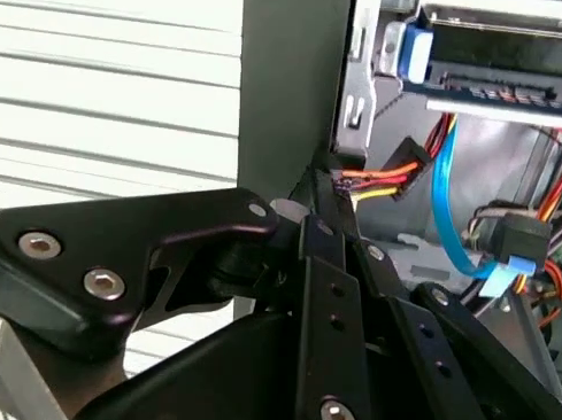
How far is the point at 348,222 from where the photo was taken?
0.135 meters

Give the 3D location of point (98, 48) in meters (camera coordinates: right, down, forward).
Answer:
(-0.143, -0.126, 0.359)

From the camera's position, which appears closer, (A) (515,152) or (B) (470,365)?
(B) (470,365)

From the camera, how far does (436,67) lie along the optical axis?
0.167 m

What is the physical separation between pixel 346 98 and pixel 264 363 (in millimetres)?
113

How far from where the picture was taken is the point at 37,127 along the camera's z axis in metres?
0.405

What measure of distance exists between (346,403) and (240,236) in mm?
48

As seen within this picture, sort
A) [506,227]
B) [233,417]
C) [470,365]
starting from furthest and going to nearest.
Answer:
[506,227] > [470,365] > [233,417]

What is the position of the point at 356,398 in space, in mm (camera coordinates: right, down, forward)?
(11, 29, 67)

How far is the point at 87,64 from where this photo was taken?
1.204 feet

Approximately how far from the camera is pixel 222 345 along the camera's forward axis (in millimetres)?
76

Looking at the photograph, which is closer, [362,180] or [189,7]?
[362,180]

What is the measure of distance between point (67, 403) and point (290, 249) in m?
0.061

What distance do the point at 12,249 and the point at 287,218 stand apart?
7.1 cm

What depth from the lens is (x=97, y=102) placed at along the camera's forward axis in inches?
15.01

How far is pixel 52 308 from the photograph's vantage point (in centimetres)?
6.7

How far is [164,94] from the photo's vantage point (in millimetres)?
366

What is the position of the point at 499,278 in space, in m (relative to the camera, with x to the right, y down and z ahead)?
(0.077, 0.024, 0.157)

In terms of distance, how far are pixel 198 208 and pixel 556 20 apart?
13.7 centimetres

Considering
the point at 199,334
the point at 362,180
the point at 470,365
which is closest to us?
the point at 470,365

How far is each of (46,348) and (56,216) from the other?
0.023m

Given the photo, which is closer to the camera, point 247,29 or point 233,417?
point 233,417

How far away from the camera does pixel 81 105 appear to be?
15.15 inches
